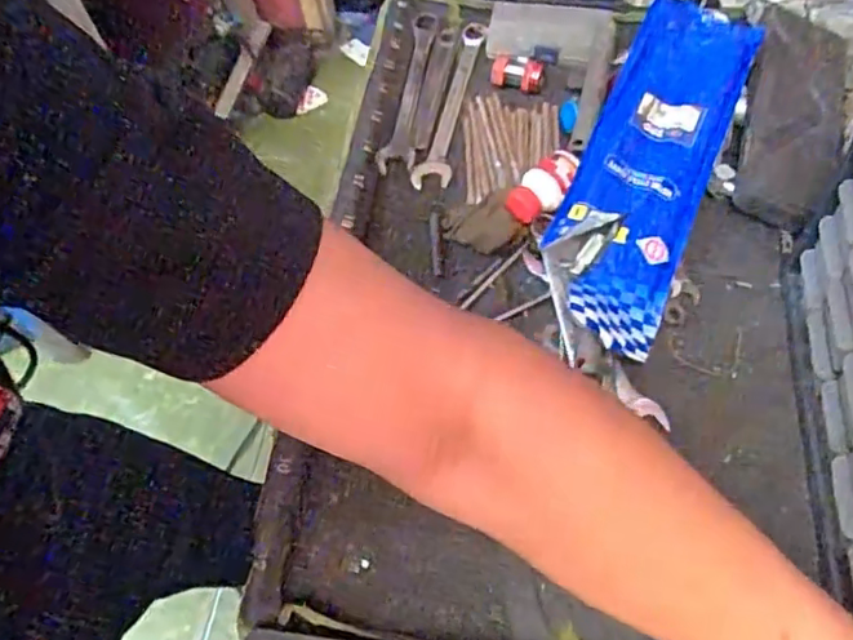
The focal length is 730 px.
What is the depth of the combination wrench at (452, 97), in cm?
73.7
